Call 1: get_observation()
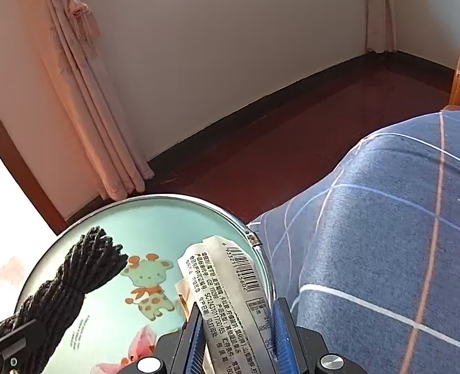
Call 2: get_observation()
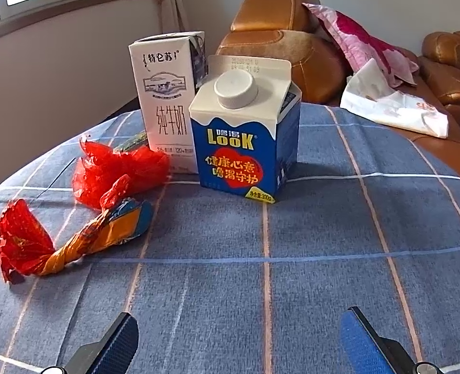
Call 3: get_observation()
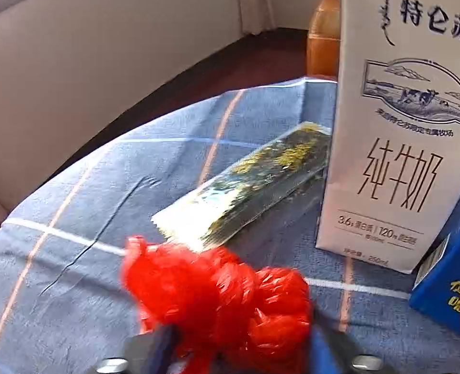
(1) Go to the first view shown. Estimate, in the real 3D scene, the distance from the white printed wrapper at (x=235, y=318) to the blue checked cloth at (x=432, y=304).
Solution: 12 centimetres
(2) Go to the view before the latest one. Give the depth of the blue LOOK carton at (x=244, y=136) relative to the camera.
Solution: 22 centimetres
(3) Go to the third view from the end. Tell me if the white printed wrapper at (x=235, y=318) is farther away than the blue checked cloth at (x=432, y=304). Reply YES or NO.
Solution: NO
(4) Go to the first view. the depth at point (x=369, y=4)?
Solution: 180 centimetres
